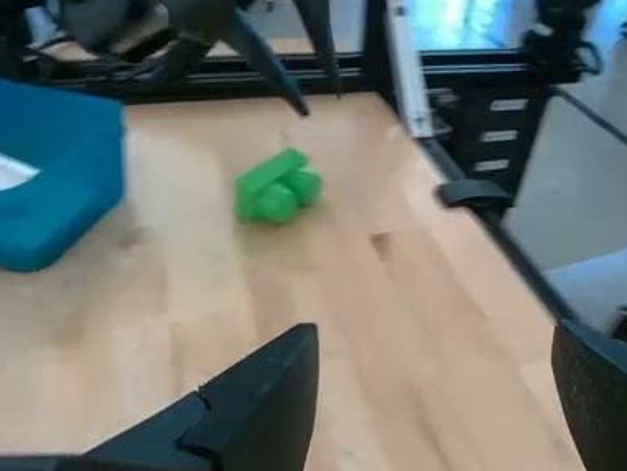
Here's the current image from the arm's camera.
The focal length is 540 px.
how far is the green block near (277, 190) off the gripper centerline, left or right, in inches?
left by 3.4

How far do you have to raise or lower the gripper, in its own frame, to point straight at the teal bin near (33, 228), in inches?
down by 1.6

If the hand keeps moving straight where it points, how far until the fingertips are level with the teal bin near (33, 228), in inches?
7.9

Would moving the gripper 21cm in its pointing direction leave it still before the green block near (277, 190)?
yes

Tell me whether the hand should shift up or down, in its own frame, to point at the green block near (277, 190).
down

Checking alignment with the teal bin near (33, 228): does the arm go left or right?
left

